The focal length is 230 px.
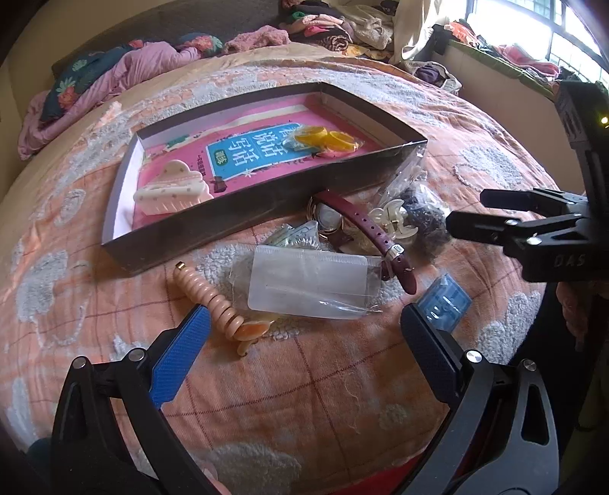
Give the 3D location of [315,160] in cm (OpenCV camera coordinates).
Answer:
(1.1, -8.4, 23.0)

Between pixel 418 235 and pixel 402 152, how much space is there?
0.081 m

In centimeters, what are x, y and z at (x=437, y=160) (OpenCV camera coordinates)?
(16.0, -9.8, 23.7)

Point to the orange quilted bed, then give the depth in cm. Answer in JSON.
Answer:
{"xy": [304, 380], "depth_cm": 11.9}

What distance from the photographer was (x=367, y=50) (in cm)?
122.1

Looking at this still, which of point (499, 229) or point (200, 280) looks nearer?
point (499, 229)

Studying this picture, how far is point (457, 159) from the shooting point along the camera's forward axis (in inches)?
9.53

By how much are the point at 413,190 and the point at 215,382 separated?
0.206 metres

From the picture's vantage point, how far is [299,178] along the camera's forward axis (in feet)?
0.534

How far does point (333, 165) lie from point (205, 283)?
12.3 cm

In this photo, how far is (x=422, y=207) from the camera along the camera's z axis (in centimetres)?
16.8

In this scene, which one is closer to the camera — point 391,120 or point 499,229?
point 499,229

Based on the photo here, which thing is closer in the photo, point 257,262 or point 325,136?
point 257,262

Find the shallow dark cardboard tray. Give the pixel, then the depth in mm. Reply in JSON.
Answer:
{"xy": [213, 232], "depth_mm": 164}

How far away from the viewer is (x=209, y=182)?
21.1 centimetres

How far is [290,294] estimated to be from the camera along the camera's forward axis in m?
0.134

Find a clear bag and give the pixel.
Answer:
(327, 138)

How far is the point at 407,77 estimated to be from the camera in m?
0.509

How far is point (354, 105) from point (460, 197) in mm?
185

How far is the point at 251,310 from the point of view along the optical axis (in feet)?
0.439
